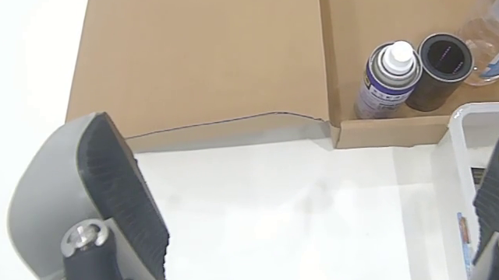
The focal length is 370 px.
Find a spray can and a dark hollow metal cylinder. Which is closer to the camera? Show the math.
Spray can: at (392, 75), depth ≈ 29.2 cm
Dark hollow metal cylinder: at (447, 63), depth ≈ 34.1 cm
Comparison: 29.2 < 34.1
Closer: spray can
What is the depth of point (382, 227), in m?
0.349
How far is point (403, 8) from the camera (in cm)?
43.1
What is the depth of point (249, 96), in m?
0.339
